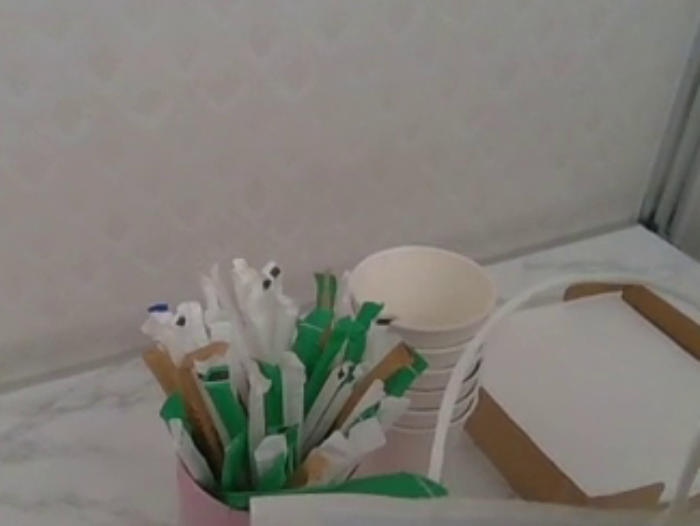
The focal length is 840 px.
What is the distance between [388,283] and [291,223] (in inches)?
10.29

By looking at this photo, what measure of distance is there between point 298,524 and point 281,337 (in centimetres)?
18.1

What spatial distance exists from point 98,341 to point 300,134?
0.847ft

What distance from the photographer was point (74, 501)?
592mm

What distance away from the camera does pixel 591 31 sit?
0.85 metres

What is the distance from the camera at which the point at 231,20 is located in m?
0.65

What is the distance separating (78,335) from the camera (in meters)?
0.73

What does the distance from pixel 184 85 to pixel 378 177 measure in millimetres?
226

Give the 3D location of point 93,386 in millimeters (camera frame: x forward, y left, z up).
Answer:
(701, 222, -107)

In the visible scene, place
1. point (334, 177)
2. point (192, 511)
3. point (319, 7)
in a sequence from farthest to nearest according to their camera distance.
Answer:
point (334, 177), point (319, 7), point (192, 511)

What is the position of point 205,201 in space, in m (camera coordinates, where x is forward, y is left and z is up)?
(0.726, 0.125, 0.053)

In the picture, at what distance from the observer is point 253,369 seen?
1.320 feet

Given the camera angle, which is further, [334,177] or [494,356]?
[334,177]

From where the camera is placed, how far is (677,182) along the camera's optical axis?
3.315 feet

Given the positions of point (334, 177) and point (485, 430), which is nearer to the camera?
point (485, 430)

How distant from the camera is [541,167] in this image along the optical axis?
921 millimetres

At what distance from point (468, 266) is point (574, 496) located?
0.581 ft

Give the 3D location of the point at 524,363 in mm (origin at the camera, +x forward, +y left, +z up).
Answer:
(700, -139, -82)

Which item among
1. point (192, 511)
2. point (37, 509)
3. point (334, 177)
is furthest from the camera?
point (334, 177)

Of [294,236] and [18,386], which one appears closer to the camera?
[18,386]

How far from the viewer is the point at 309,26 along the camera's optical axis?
69.1 cm

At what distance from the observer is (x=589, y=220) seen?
1009mm

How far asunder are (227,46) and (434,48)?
19.7 centimetres
